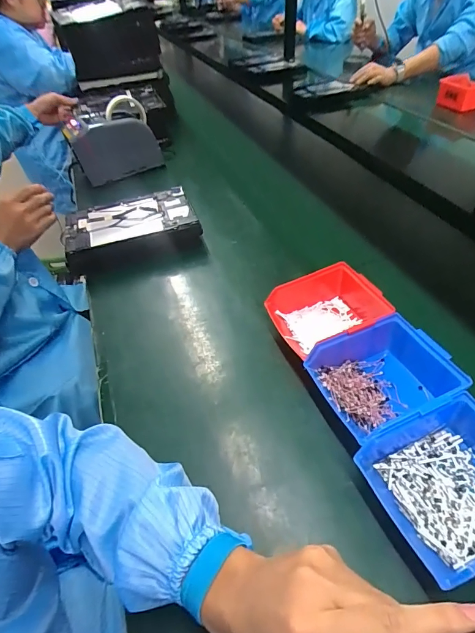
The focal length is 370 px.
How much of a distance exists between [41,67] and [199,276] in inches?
49.98

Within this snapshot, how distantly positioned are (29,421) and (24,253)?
1.847 feet

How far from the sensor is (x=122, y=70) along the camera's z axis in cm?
114.7

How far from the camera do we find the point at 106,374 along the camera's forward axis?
515 millimetres

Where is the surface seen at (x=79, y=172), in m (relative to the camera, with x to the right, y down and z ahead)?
(-0.427, -0.388, 0.997)

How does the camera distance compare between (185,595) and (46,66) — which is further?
(46,66)

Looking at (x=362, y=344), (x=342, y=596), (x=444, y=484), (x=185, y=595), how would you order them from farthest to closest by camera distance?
(x=362, y=344) > (x=444, y=484) > (x=185, y=595) > (x=342, y=596)

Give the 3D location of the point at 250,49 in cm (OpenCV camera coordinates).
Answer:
(6.8, -144.6, 199.8)

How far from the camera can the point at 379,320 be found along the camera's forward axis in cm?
45.5

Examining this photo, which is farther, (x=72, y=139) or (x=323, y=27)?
(x=323, y=27)

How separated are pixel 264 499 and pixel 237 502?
3.0 centimetres

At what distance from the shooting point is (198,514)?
0.979 ft

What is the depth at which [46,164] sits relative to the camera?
168.9 centimetres

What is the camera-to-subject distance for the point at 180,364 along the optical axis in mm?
527

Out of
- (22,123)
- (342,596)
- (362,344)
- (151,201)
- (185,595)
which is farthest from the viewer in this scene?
(22,123)

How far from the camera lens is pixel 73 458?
339 millimetres

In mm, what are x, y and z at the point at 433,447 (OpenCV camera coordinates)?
(212, 142, 398)

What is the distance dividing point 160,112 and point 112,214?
66.5 cm

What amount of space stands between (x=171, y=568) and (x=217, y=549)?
36mm

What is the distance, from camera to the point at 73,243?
2.204ft

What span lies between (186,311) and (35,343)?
1.142ft

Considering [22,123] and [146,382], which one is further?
[22,123]

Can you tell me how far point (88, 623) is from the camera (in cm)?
40.1
